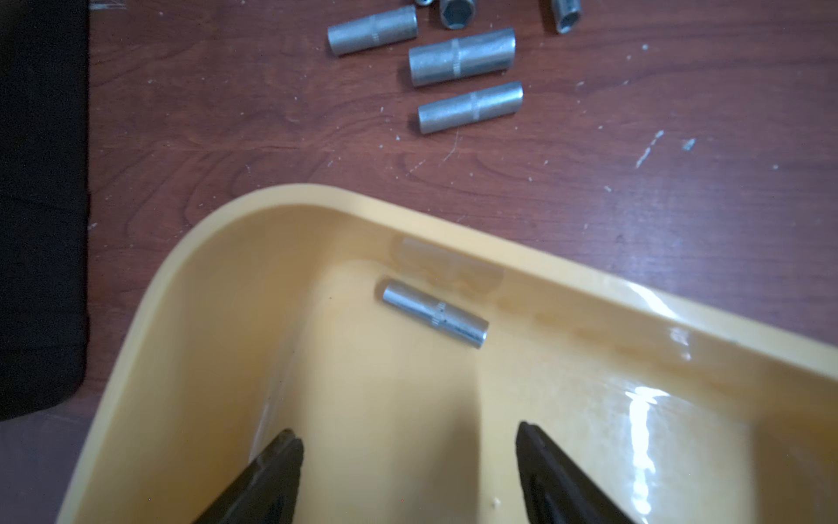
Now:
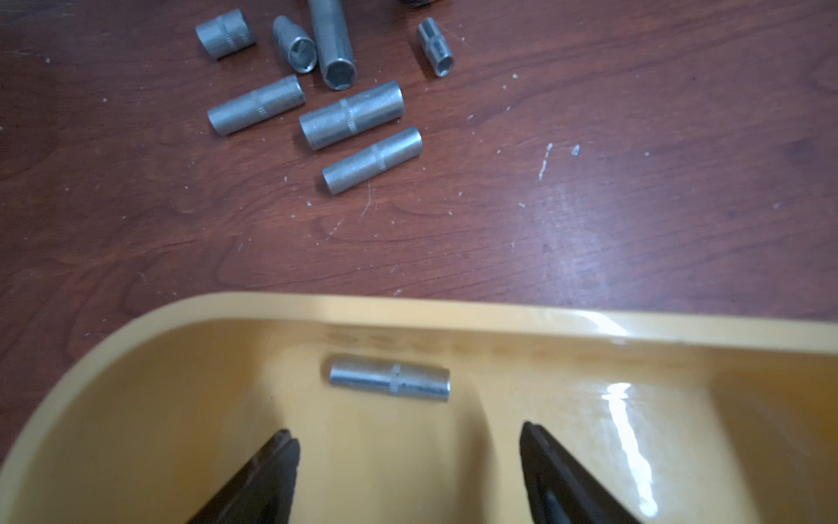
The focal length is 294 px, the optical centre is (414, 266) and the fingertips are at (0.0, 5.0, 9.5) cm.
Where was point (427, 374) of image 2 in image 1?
[467, 318]
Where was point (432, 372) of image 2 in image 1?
[473, 319]
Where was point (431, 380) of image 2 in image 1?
[470, 325]
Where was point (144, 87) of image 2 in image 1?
out of view
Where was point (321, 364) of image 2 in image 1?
[377, 283]
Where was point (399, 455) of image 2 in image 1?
[425, 381]
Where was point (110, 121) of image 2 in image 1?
[244, 23]
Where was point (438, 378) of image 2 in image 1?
[477, 325]
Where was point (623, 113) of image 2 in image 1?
[763, 114]
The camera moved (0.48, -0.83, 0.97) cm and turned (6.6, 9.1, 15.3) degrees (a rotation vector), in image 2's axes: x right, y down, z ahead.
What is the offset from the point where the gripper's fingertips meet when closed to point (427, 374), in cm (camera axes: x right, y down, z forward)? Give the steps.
Same point in image 1: (467, 318)
Lens distortion: small, but non-square pixels can throw off triangulation
Depth ≈ 11.7 cm
Right of the camera ≈ 0.5 cm
Down from the camera ≈ 4.0 cm
From the fingertips = (right, down, depth) - fingertips = (0.5, 4.0, 11.7) - (0.0, 5.0, 9.5) = (0.5, -1.0, 2.2) cm
Would the fingertips close on that exact spot? no
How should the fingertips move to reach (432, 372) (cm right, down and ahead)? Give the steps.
Same point in image 1: (473, 319)
Lens distortion: small, but non-square pixels can throw off triangulation
Depth ≈ 11.7 cm
Right of the camera ≈ 0.7 cm
Down from the camera ≈ 3.9 cm
From the fingertips = (right, down, depth) - fingertips = (0.7, 3.9, 11.7) - (0.0, 5.0, 9.5) = (0.7, -1.1, 2.2) cm
Would the fingertips close on that exact spot? no
